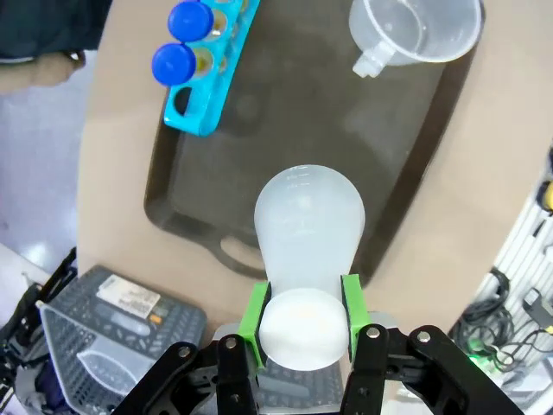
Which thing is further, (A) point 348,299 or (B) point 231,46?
(B) point 231,46

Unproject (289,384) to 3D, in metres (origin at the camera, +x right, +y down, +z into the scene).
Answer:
(0.016, 0.234, 0.385)

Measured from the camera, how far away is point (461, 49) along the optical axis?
0.597 feet

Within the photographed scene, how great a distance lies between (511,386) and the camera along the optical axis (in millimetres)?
639

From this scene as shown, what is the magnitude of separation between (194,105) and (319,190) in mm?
153

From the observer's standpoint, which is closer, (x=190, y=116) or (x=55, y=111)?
(x=190, y=116)

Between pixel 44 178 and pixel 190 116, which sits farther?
pixel 44 178

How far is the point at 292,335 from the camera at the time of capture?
0.380 feet

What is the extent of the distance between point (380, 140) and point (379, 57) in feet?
0.425

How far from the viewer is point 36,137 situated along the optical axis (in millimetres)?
1331

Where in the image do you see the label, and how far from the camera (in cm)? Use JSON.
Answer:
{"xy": [125, 298], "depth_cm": 39.5}

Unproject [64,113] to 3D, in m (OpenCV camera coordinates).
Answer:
(-1.077, -0.498, 1.268)

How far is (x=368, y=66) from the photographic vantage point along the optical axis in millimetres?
215

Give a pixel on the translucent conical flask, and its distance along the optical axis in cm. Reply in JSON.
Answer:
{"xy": [310, 226], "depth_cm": 17.4}

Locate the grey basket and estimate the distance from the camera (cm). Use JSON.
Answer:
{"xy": [52, 341], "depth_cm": 35.1}

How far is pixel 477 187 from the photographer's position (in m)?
0.337

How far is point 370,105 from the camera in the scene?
31.2 cm

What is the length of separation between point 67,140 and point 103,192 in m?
1.298

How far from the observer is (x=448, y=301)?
0.403m

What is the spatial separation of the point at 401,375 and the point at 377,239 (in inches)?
10.93
